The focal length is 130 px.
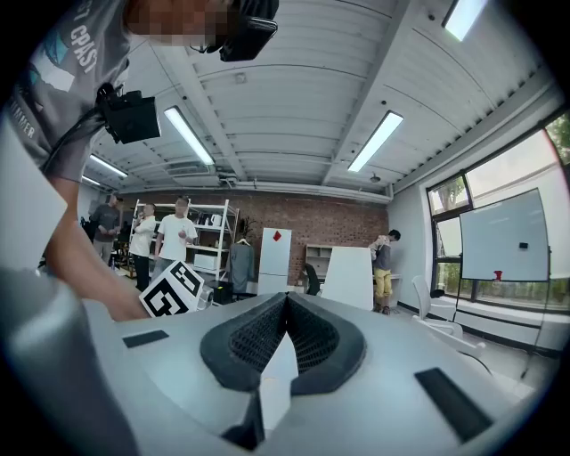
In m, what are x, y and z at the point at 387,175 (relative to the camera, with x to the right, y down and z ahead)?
(2.248, -1.162, 2.463)

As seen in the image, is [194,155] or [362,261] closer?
[362,261]

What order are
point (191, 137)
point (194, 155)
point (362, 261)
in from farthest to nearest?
point (194, 155) → point (191, 137) → point (362, 261)

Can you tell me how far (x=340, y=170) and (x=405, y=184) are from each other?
1539 mm

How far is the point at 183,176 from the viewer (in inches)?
104.53

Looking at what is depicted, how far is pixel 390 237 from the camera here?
230.9cm

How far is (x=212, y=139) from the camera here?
1910mm

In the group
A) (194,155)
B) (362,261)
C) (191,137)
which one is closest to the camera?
(362,261)

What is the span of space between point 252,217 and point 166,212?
2296 mm

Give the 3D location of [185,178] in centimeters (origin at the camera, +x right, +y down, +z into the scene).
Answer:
(-247.0, -122.0, 274.5)

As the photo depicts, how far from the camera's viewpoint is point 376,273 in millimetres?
2303

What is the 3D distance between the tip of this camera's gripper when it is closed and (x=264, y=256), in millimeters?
2433

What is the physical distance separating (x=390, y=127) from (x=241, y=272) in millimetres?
3108

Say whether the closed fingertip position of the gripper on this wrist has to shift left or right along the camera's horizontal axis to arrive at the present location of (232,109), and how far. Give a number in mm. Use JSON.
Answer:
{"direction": "left", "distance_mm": 736}

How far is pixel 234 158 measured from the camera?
230.8 centimetres

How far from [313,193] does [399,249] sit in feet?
7.921

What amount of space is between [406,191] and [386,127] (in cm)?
212.5

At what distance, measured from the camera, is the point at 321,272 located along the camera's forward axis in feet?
9.201

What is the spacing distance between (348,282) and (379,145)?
6.139 ft

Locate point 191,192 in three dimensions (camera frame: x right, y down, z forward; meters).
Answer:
(-2.573, -0.966, 3.172)

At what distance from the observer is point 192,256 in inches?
108.01

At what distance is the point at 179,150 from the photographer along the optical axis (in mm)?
2066

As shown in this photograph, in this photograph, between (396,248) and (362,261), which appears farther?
(396,248)

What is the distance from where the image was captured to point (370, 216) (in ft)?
9.995

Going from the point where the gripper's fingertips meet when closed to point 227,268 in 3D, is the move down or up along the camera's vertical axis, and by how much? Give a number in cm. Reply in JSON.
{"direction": "down", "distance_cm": 72.7}

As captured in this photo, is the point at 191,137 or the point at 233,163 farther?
the point at 233,163

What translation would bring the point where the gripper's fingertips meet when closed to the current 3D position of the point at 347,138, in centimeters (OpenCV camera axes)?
(85.3, -129.3, 145.7)
